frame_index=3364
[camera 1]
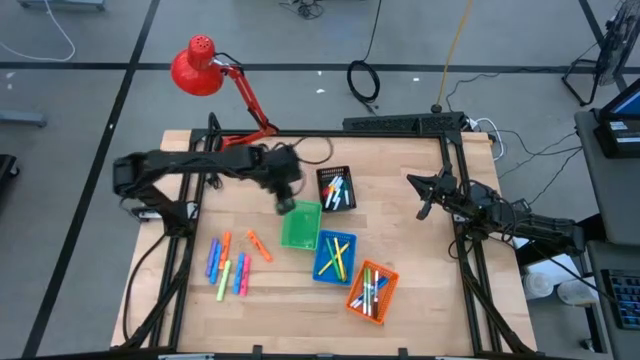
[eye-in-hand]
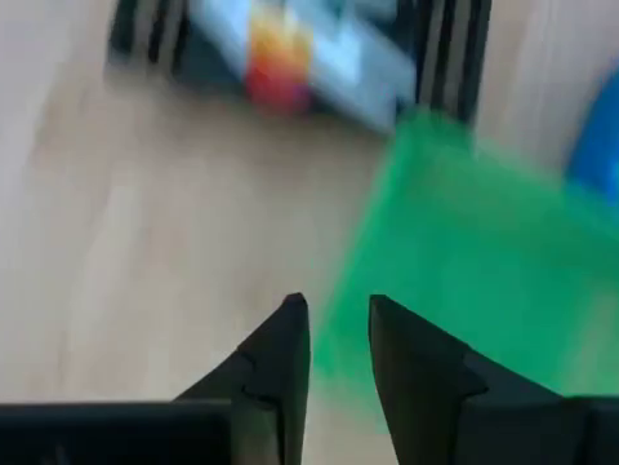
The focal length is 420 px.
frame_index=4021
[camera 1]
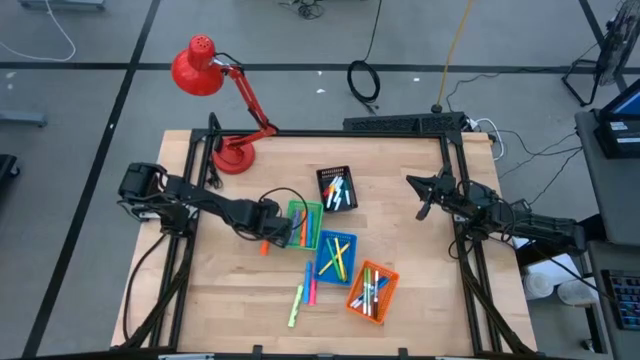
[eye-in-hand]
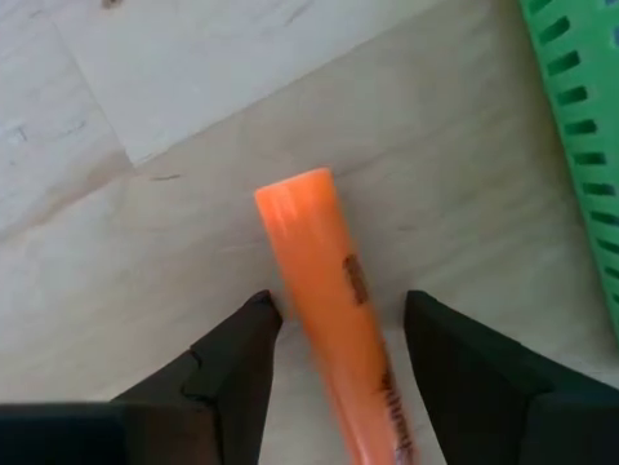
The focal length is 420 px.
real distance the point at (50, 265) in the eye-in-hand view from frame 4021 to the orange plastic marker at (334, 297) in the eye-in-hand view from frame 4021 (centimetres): 7.0
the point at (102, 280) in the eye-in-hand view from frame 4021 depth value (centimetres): 10.3
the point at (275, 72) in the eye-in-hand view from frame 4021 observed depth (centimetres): 9.6
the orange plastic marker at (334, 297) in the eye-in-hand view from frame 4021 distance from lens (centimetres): 9.4
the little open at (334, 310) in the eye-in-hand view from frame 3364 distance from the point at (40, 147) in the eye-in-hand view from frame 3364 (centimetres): 17.7
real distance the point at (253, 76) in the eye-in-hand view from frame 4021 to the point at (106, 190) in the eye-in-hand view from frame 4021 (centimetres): 4.4
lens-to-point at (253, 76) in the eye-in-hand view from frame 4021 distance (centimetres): 9.6
